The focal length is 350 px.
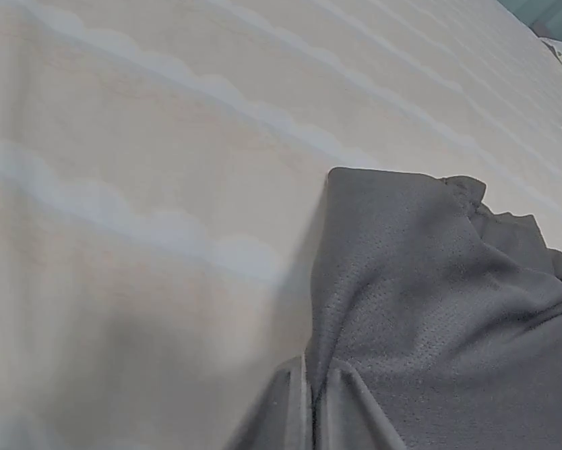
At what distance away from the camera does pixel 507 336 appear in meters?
0.16

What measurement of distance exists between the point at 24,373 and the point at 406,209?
0.15 m

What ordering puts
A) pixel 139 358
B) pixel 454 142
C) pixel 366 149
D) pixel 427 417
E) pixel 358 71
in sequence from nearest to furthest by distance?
1. pixel 139 358
2. pixel 427 417
3. pixel 366 149
4. pixel 358 71
5. pixel 454 142

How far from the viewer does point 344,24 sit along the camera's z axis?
0.25 meters

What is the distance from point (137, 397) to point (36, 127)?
3.87 inches

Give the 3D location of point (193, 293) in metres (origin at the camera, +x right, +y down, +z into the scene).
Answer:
(-0.030, 0.023, 0.117)

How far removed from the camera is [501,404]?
142 mm

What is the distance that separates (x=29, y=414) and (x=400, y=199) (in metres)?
0.16

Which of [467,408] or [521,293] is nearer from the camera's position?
[467,408]

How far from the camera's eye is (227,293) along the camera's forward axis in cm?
12.3

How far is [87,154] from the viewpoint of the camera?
0.12 metres

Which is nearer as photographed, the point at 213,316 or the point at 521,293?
the point at 213,316

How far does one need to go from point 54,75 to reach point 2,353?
0.10 meters

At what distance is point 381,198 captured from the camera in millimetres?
152

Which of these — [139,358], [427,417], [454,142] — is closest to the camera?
[139,358]

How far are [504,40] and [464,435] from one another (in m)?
0.79

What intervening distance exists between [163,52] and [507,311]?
0.22 meters

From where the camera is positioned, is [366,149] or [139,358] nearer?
[139,358]

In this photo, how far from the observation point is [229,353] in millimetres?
114

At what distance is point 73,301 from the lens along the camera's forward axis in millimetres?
98

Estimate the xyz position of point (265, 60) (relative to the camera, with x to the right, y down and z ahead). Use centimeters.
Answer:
(-1.0, -9.3, 18.5)

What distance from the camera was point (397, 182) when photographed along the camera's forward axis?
0.521ft

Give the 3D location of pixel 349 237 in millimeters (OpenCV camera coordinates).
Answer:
(27, 5, 137)
